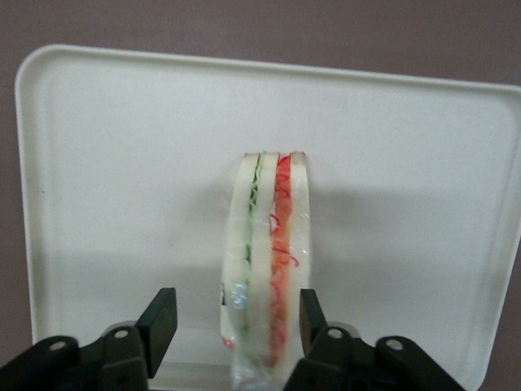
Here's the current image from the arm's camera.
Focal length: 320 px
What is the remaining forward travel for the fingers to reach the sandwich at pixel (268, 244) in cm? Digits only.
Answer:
2.0
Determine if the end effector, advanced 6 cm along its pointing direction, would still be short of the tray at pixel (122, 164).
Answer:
Yes
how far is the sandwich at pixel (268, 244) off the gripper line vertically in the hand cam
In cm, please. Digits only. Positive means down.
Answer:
-2.4
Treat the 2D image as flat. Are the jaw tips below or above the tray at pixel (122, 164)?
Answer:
Below
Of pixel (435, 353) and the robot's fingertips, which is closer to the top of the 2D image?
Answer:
The robot's fingertips
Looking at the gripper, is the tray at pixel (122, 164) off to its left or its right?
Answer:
left
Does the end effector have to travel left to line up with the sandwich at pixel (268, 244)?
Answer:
No
